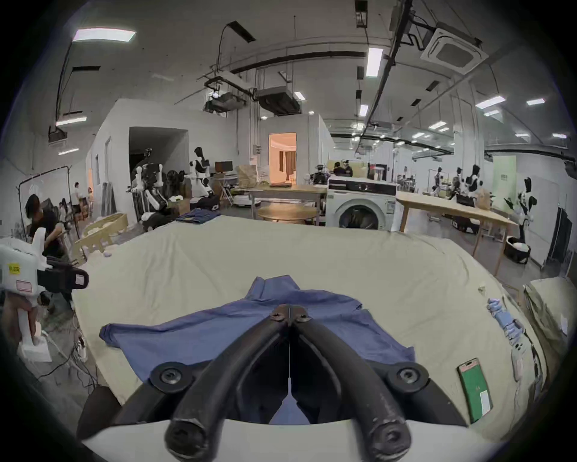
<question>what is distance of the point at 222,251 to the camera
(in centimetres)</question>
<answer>Its depth is about 69.9 centimetres.</answer>
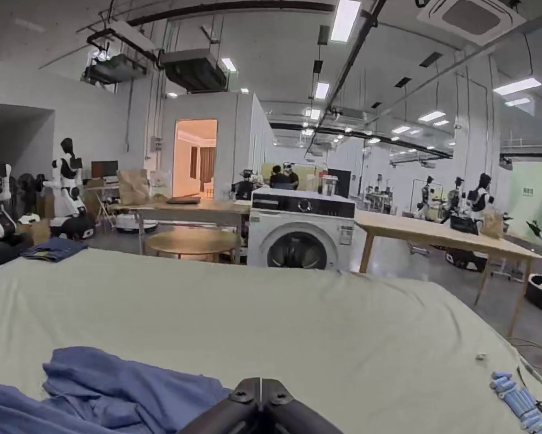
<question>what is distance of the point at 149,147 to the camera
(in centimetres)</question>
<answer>Its depth is about 574.7 centimetres.</answer>
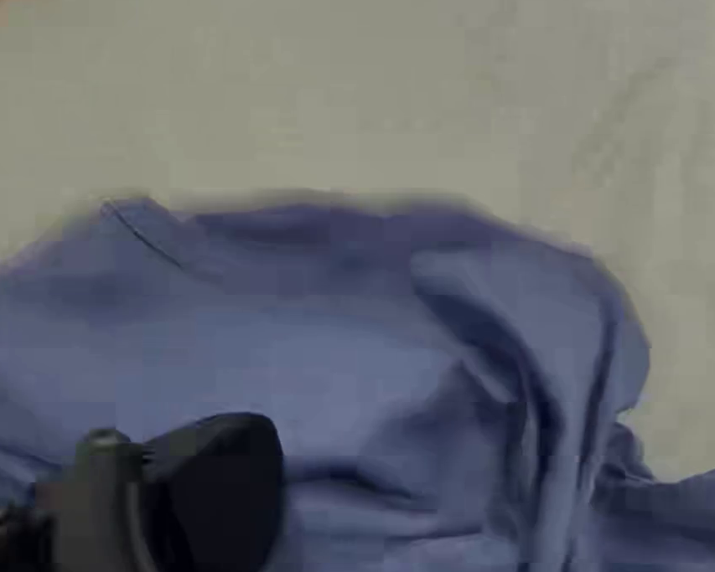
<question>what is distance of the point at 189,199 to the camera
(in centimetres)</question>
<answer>Its depth is about 24.1 centimetres.</answer>
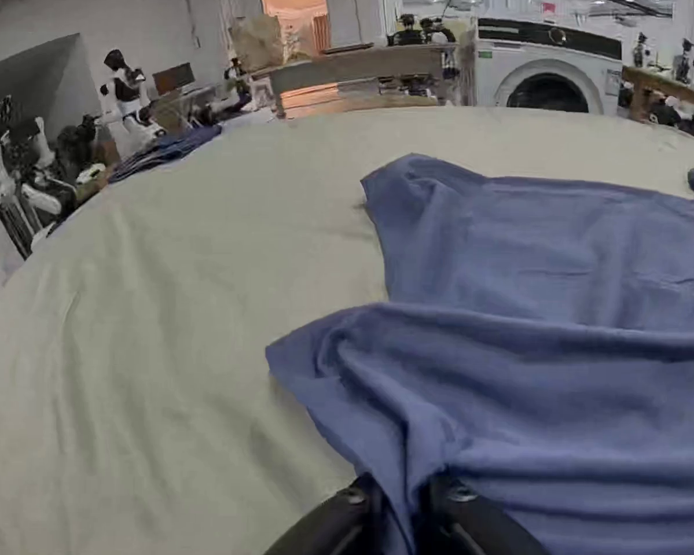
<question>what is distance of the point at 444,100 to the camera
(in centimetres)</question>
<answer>Its depth is about 135.3 centimetres.</answer>
